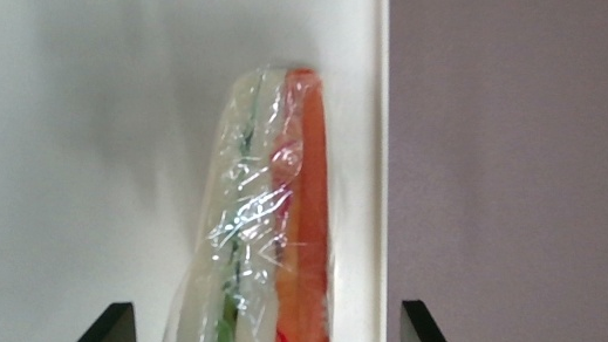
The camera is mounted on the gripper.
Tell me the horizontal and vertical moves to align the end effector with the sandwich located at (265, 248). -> 0.3 centimeters left; 1.6 centimeters up
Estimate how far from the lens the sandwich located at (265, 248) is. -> 16.3 centimeters
